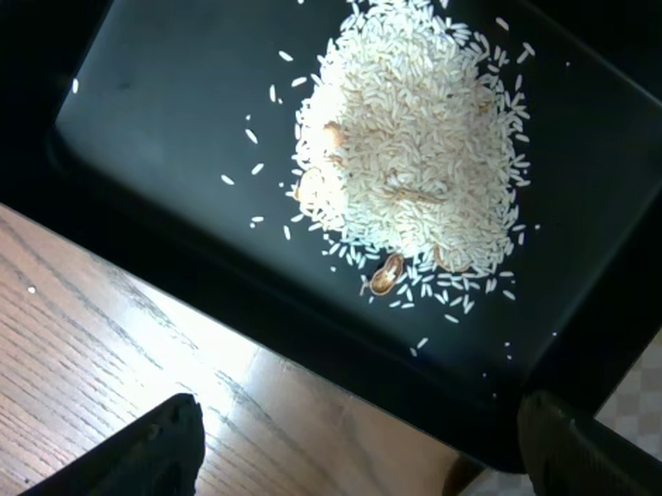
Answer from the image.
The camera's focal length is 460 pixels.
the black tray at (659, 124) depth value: 20.8 cm
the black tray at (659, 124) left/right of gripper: right
